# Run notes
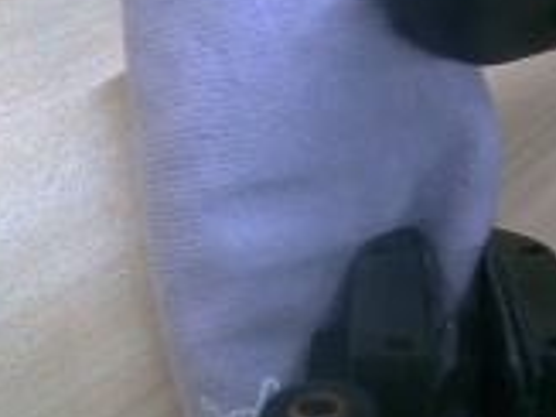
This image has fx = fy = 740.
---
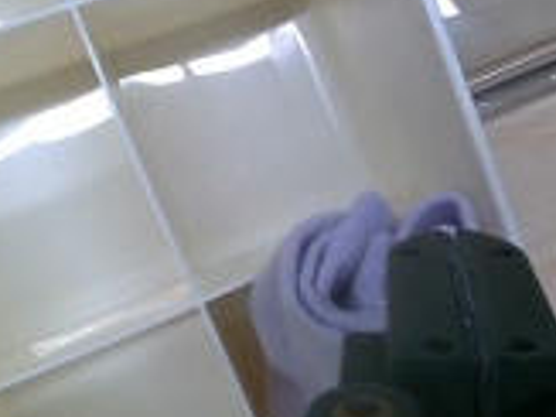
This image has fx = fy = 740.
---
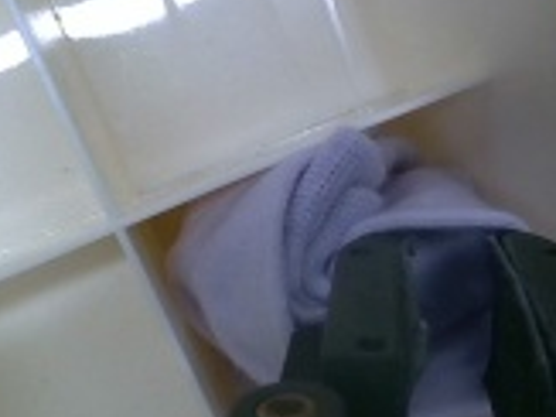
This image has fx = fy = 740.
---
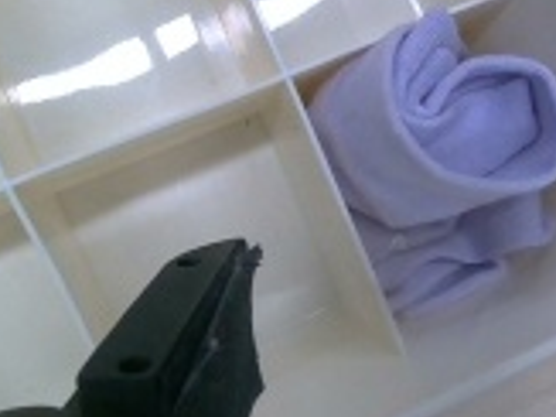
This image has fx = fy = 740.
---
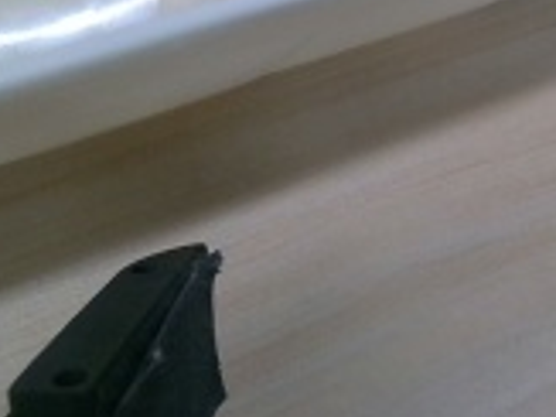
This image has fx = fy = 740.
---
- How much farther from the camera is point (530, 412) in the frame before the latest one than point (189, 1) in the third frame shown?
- 6.3 cm.
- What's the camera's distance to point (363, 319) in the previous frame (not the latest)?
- Around 17.9 cm.
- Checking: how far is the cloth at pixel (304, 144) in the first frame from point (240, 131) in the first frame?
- Around 0.7 cm.
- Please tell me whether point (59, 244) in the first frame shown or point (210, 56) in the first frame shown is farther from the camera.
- Point (59, 244) in the first frame shown.
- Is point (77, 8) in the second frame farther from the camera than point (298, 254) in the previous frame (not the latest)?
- No.
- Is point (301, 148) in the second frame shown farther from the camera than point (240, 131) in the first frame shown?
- Yes.
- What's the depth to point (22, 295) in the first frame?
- Around 11.1 cm.
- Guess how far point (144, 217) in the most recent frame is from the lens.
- Around 15.6 cm.
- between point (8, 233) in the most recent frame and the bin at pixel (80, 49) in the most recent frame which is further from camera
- Point (8, 233) in the most recent frame.
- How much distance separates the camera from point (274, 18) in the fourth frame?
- Around 20.2 cm.
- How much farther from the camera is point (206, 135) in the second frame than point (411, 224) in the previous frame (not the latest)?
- 4.0 cm.
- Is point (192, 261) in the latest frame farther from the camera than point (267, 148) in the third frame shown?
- No.
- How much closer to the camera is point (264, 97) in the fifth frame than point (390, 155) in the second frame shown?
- 2.6 cm.
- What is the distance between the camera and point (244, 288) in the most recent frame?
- Around 15.9 cm.
